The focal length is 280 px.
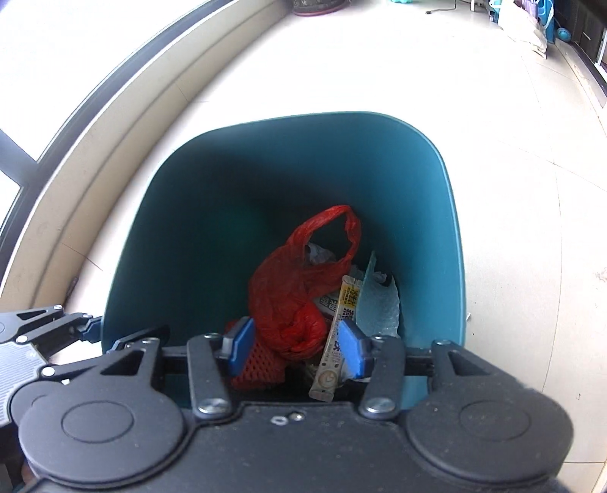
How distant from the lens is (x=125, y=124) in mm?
635

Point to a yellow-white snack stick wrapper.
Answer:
(336, 341)

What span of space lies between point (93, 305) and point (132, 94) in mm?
592

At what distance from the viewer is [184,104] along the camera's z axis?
0.786 meters

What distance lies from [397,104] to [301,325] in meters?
0.548

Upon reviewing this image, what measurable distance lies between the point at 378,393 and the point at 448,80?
0.820 metres

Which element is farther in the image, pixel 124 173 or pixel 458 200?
pixel 124 173

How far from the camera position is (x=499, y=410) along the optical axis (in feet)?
0.156

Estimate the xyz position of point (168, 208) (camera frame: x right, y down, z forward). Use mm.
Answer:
(-122, -47, 247)

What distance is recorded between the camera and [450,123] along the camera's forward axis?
517 mm

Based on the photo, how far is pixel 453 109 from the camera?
1.746ft

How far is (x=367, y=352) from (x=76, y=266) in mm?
848

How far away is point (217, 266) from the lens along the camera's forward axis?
329mm

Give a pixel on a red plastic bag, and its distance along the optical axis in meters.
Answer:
[299,280], 0.353 meters

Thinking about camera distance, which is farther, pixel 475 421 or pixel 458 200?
pixel 458 200

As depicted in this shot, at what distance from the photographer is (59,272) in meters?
0.582

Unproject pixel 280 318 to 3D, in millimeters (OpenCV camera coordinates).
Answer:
(-23, 74, 350)

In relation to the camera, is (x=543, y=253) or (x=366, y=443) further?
(x=543, y=253)

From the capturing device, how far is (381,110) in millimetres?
575
